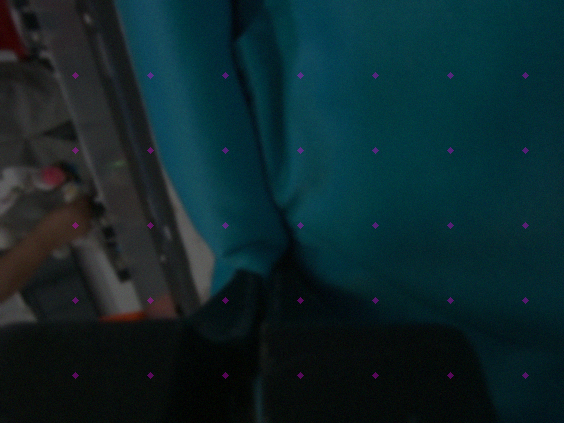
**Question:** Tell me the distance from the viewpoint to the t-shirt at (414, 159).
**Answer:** 7.9 cm

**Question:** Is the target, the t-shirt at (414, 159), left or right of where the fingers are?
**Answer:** Right

